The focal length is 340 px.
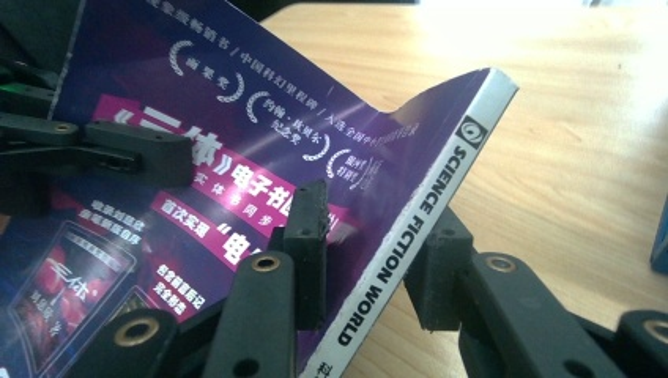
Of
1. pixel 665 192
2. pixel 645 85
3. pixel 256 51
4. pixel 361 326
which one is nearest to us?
pixel 361 326

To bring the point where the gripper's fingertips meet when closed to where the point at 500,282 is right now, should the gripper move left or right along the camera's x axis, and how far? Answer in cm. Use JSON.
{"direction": "right", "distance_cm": 2.2}

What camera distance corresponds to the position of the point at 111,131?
136 millimetres

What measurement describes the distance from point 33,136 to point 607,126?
1.022 feet

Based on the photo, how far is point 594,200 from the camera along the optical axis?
0.19 m

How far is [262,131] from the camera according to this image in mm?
164

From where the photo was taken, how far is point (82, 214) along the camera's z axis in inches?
6.16

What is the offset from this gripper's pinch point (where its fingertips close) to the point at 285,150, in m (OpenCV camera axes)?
(-0.032, -0.025, 0.052)

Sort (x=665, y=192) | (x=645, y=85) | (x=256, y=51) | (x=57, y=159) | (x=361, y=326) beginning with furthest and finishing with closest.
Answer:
1. (x=645, y=85)
2. (x=665, y=192)
3. (x=256, y=51)
4. (x=57, y=159)
5. (x=361, y=326)

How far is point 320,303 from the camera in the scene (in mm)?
75

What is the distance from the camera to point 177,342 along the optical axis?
54mm

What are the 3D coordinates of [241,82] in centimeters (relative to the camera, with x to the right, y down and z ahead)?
(-4.3, -4.9, 16.0)

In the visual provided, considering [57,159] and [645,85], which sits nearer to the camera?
[57,159]

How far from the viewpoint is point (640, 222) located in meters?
0.17

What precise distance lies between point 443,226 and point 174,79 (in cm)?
13.7

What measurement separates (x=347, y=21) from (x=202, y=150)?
38.6 cm

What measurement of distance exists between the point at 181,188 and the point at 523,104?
24.7 cm

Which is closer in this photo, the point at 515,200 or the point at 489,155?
the point at 515,200

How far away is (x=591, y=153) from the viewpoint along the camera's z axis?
21.3 centimetres

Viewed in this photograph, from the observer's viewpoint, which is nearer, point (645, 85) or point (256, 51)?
point (256, 51)

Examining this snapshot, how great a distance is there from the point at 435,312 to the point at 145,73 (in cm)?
15.2

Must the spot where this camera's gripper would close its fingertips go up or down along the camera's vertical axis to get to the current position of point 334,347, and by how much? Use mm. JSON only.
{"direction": "down", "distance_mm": 26}

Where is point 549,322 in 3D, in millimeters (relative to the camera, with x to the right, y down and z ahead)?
(34, 21, 53)

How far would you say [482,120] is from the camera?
2.69 inches

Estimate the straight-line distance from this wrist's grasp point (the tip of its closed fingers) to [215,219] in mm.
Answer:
74

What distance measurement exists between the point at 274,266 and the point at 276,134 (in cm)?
10.7

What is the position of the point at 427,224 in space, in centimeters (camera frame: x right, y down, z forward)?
(1.9, 0.7, 6.9)
